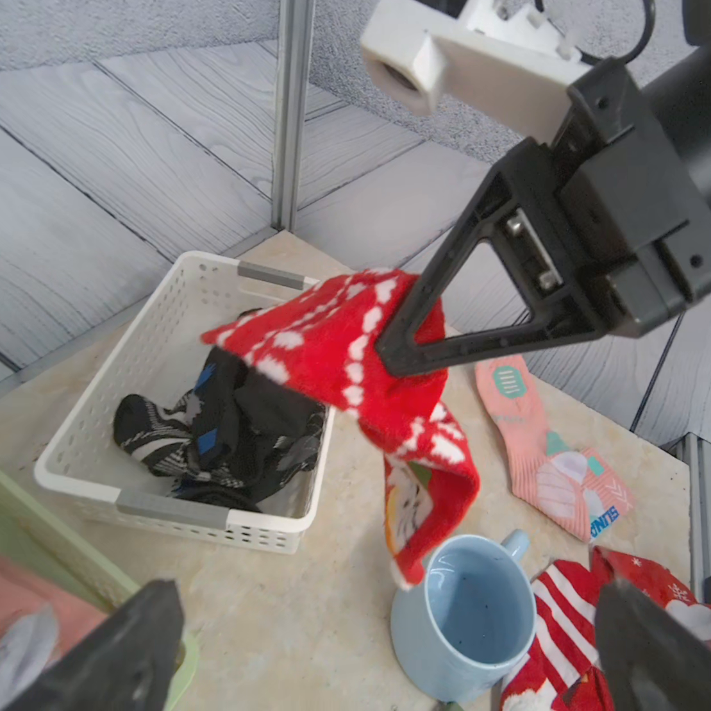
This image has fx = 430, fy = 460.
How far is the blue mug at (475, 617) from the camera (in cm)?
33.8
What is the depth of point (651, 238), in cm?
11.0
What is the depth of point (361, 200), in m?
0.693
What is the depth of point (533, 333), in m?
0.145
